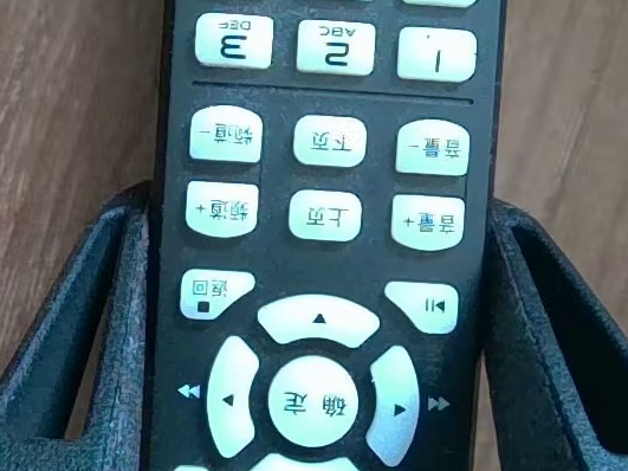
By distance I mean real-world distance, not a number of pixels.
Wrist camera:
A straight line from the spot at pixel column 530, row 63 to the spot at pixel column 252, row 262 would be 3 in long.
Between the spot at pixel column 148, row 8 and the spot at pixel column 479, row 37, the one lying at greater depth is the spot at pixel column 148, row 8.
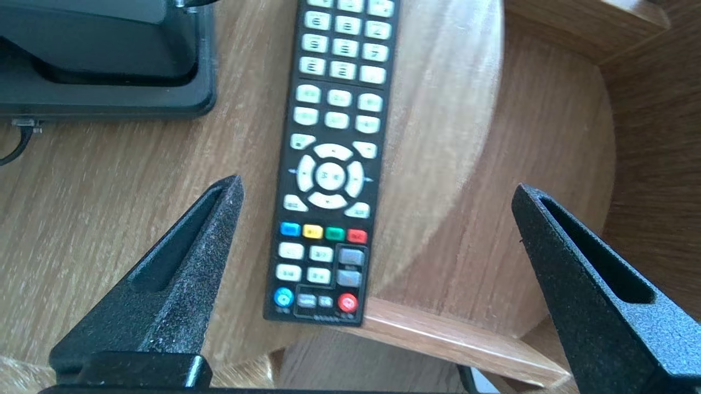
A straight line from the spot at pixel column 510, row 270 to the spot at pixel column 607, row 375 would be 9 in long.
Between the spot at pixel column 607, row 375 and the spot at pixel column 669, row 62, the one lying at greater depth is the spot at pixel column 669, row 62.
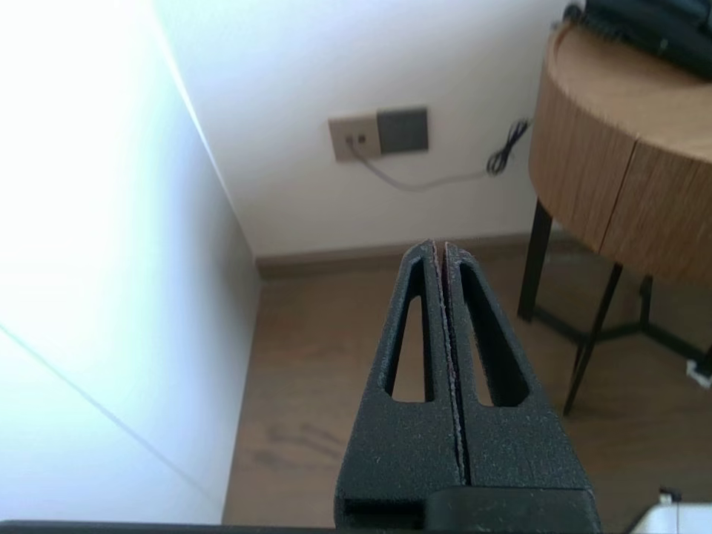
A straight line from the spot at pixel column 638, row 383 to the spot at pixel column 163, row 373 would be 32 in long.
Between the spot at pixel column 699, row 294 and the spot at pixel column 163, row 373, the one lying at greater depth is the spot at pixel column 699, row 294.
